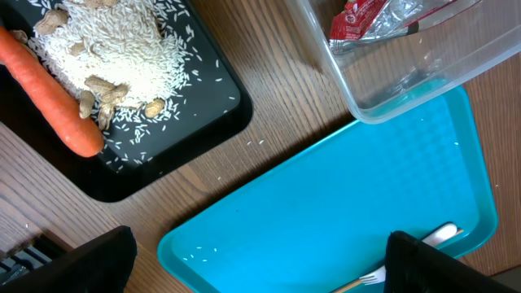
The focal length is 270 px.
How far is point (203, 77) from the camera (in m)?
0.26
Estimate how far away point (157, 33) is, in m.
0.23
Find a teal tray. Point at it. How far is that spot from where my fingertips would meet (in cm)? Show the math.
Where the fingertips would meet: at (258, 240), depth ≈ 9.5 cm
Teal tray: at (290, 236), depth ≈ 36.4 cm
Forward = object depth - fingertip depth = 36.4 - 9.5 = 26.9 cm
Right of the fingertips ≈ 4.1 cm
Down from the fingertips ≈ 8.9 cm
Straight-line distance = sqrt(forward^2 + right^2 + down^2) = sqrt(26.9^2 + 4.1^2 + 8.9^2) = 28.6 cm
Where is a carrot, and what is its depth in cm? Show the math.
Position in the image: (78, 133)
Edges: (34, 103), (57, 82)
Span in the image = sqrt((57 - 34)^2 + (103 - 82)^2) = 31 px
True span ≈ 2.5 cm
Depth = focal length * true span / span in the image = 270 * 2.5 / 31 = 21.8 cm
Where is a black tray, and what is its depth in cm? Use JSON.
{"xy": [196, 133], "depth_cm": 28.2}
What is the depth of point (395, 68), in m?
0.27
